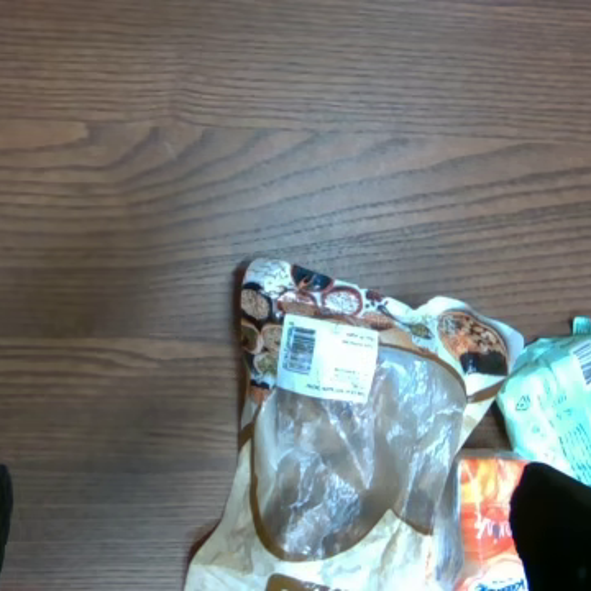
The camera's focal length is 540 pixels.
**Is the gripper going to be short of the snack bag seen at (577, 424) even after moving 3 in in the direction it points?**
Yes.

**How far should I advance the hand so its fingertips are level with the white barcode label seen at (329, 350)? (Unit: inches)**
6.3 in more.

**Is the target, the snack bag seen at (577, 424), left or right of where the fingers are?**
Going by the photo, right.

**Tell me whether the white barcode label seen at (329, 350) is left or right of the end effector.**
From what I can see, right.

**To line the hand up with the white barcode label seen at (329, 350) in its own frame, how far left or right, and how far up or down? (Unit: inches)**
The gripper should go 1.4 in right and 2.8 in down.

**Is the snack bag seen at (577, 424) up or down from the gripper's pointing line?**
In the end effector's frame, the vertical direction toward the snack bag seen at (577, 424) is down.

